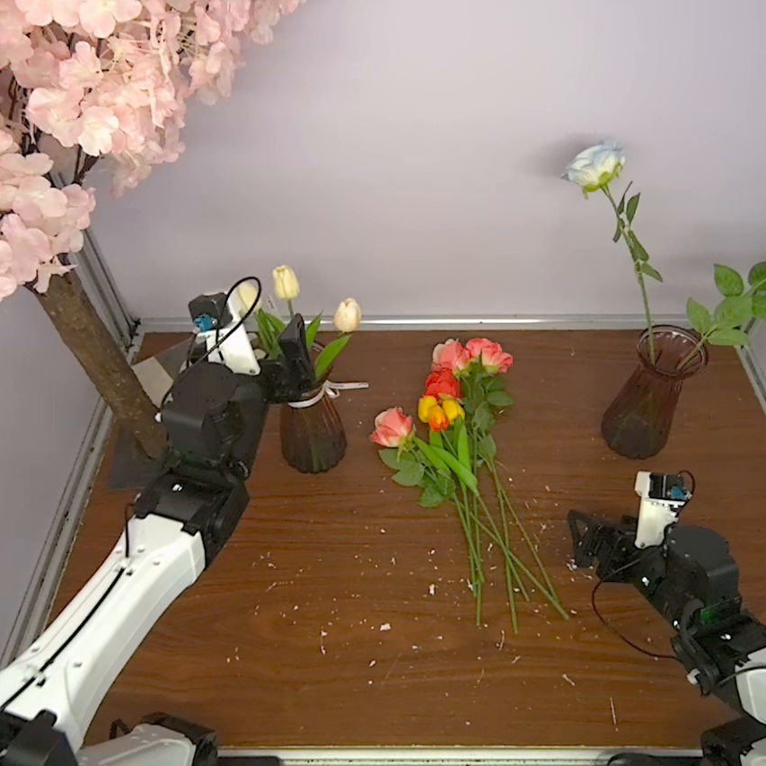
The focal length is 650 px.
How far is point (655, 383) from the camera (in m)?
0.914
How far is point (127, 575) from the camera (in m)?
0.505
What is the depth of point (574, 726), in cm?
79.7
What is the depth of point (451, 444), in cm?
102.0
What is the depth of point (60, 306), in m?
0.787
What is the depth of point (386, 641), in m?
0.860
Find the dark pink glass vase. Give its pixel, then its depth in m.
(636, 424), 1.007 m
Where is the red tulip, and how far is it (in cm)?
(444, 383), 107.8 cm
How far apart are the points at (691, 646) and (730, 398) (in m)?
0.600
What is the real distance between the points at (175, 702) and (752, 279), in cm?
94.1
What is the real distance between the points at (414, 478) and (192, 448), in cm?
49.4
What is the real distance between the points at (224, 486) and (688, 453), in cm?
79.5
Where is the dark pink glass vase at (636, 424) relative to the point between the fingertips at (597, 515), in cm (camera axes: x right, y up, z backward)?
10.1, 11.3, -13.5
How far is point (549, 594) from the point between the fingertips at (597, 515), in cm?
12.8
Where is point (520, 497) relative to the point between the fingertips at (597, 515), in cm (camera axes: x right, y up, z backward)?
-8.0, 0.2, -12.5
